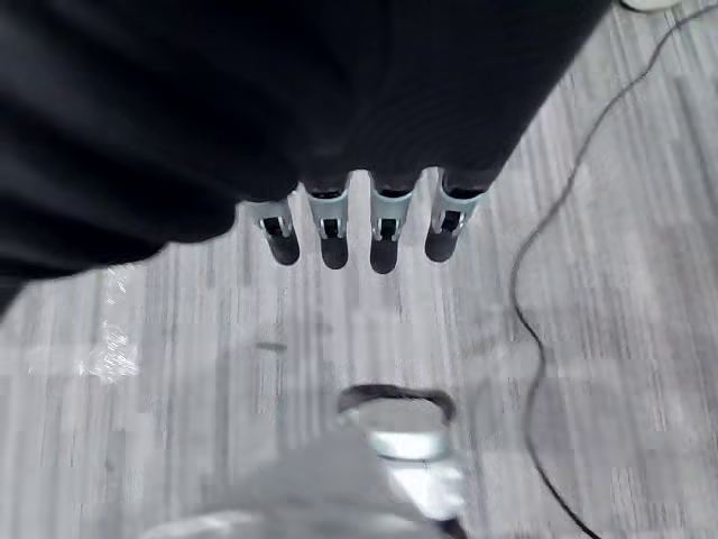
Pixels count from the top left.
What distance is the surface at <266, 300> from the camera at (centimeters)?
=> Approximately 67.8 centimeters.
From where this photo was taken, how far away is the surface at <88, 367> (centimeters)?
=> Approximately 68.9 centimeters.
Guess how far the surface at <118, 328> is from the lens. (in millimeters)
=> Approximately 697 millimeters.
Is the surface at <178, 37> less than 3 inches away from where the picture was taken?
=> Yes.
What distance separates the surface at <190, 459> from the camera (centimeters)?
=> Approximately 63.4 centimeters.
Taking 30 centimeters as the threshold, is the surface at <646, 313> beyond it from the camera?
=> Yes.
